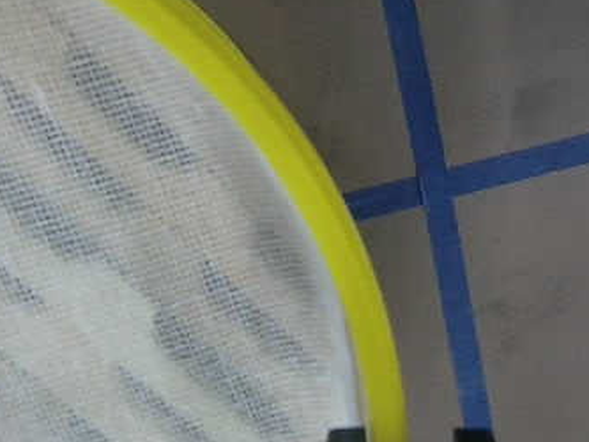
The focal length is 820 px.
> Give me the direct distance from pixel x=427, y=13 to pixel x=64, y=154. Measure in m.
0.129 meters
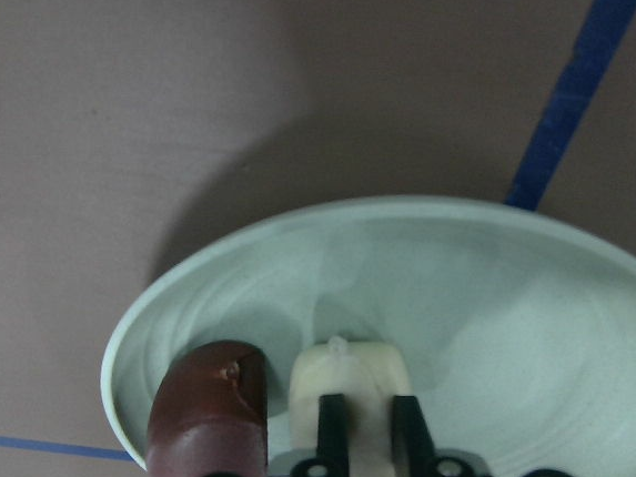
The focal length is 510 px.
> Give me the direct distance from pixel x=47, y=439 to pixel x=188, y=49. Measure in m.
0.211 meters
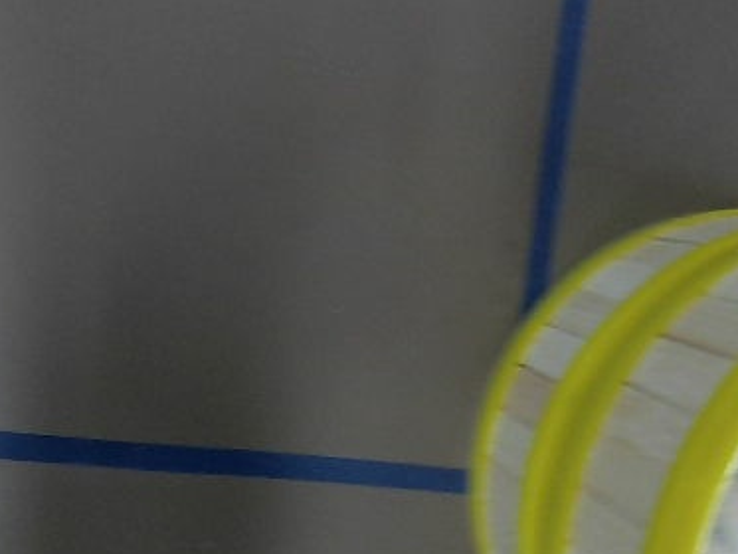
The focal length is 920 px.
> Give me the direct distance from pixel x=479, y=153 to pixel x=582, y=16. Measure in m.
0.063 meters
